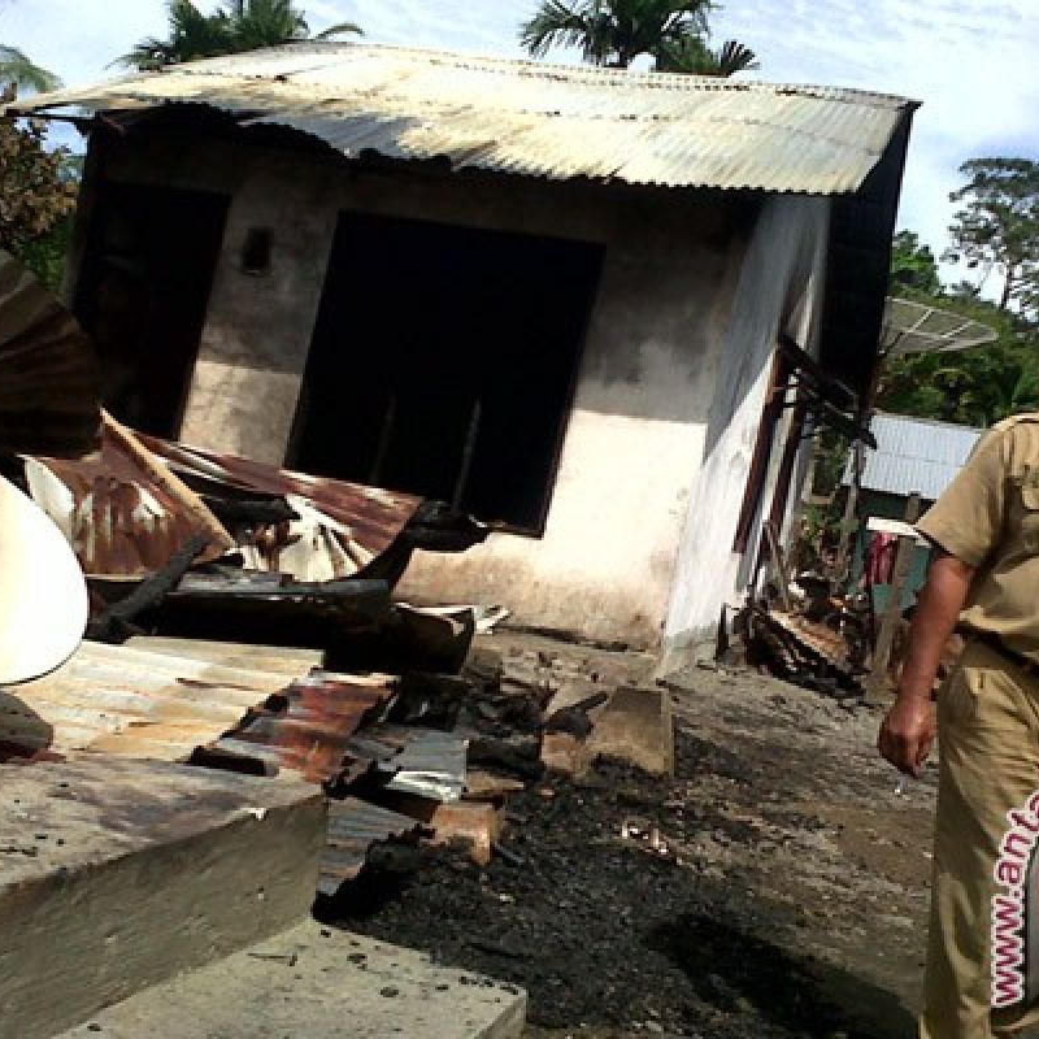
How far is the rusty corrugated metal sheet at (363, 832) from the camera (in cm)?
379.3
